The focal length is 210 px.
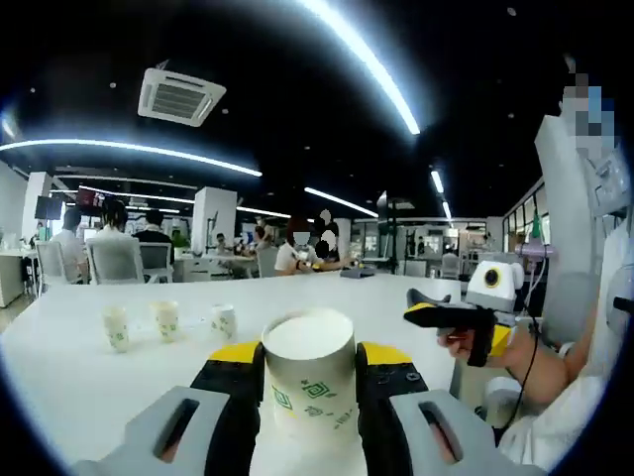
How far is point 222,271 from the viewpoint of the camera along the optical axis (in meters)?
3.58

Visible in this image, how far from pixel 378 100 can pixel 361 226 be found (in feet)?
11.55

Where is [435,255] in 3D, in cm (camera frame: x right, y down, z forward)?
(315.6, 18.0, 489.1)

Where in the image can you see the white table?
(59, 398)

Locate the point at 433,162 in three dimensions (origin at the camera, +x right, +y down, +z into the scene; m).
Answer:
(2.167, -1.583, 3.185)

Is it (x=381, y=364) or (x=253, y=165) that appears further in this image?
(x=253, y=165)

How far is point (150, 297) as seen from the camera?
609 mm

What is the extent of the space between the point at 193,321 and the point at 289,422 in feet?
1.70

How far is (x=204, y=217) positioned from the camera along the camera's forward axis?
485.1cm

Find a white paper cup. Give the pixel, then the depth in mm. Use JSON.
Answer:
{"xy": [309, 381], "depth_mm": 91}

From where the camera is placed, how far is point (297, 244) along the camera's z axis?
1.87 m

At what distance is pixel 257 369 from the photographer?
8.5 cm

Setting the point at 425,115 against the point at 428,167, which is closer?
the point at 425,115

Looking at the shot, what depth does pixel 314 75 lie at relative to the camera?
5.495 ft

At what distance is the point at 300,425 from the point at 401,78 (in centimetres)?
252.8

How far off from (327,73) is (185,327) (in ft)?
7.88

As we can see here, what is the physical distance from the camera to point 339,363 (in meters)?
0.09

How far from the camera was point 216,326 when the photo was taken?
0.39 m
